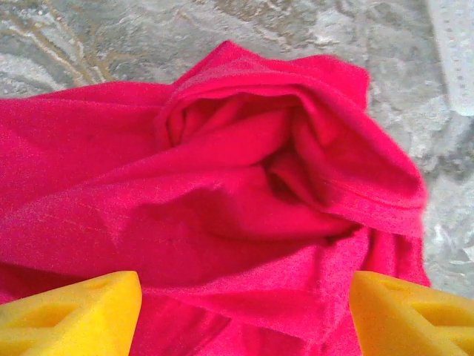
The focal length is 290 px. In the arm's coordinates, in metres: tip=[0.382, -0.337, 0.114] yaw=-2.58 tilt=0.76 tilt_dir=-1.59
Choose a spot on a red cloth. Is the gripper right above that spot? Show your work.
Red cloth: pixel (242, 183)
Spot straight below the gripper: (217, 277)
Error right in the picture ~ 0.009 m
Error up in the picture ~ 0.037 m
Picture right, in the arm's axes = (cos(yaw), sin(yaw)) = (cos(-2.58), sin(-2.58)) = (-0.846, -0.533)
Picture up, in the arm's axes = (-sin(yaw), cos(yaw)) = (0.533, -0.846)
Move = error right * picture right + error up * picture up = 0.009 * (-0.846, -0.533) + 0.037 * (0.533, -0.846) = (0.012, -0.036) m
Goal = tip + move = (0.382, -0.337) + (0.012, -0.036) = (0.394, -0.373) m
Length of the move = sqrt(0.012**2 + (-0.036)**2) = 0.038 m
Lined up (within 0.02 m)? 0.038 >= 0.02, so no
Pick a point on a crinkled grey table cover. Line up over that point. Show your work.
Crinkled grey table cover: pixel (60, 44)
Spot straight below the gripper: (217, 277)
Error right in the picture ~ -0.069 m
Error up in the picture ~ 0.118 m
Picture right, in the arm's axes = (cos(yaw), sin(yaw)) = (cos(-2.58), sin(-2.58)) = (-0.846, -0.533)
Picture up, in the arm's axes = (-sin(yaw), cos(yaw)) = (0.533, -0.846)
Move = error right * picture right + error up * picture up = -0.069 * (-0.846, -0.533) + 0.118 * (0.533, -0.846) = (0.121, -0.063) m
Goal = tip + move = (0.382, -0.337) + (0.121, -0.063) = (0.503, -0.400) m
Length of the move = sqrt(0.121**2 + (-0.063)**2) = 0.136 m
Lined up to begin with (within 0.02 m)? 0.136 >= 0.02, so no
